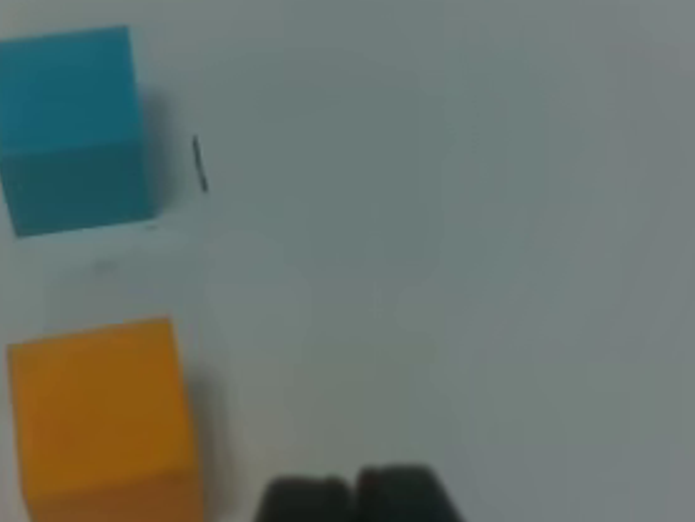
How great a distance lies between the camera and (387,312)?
419 mm

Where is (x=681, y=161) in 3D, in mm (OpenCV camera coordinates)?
(98, -29, 451)

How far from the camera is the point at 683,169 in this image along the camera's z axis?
0.45 m

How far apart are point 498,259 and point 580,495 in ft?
0.24

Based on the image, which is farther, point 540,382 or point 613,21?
point 613,21

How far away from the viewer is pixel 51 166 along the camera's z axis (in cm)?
40.1

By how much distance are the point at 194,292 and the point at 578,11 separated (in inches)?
6.27

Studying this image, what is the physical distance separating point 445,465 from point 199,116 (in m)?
0.13

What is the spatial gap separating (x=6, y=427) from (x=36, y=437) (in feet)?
0.16

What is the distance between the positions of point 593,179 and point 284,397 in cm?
11.6

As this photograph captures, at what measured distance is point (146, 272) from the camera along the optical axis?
42.3cm

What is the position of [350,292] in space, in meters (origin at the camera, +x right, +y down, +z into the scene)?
(0.001, 0.009, 0.422)

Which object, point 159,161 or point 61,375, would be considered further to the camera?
point 159,161

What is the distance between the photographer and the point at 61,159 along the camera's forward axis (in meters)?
0.40

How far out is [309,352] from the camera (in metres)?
0.41

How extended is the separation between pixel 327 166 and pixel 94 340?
110 millimetres

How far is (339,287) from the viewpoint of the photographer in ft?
1.39

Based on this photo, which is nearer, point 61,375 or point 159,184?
point 61,375

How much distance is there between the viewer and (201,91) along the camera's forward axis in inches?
18.10

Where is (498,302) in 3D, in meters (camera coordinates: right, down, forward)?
(0.042, 0.011, 0.422)

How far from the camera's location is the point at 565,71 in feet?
1.54
